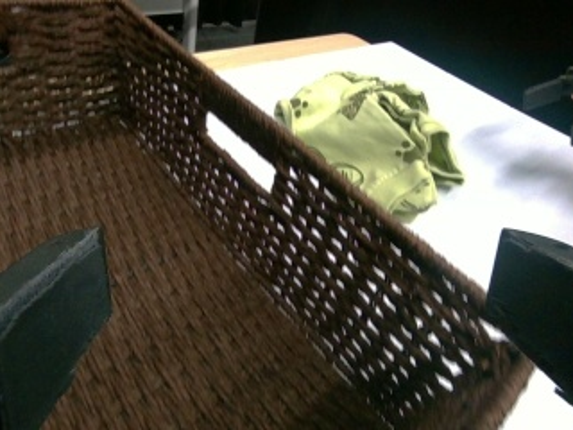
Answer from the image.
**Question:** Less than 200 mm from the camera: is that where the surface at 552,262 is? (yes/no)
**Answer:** yes

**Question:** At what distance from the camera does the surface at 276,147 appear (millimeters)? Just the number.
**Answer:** 227

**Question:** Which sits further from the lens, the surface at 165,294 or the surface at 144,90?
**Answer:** surface at 144,90

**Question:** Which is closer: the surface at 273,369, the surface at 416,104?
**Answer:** surface at 273,369

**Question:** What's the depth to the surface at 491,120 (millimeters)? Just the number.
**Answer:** 593

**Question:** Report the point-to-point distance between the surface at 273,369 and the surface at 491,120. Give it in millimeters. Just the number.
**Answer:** 527

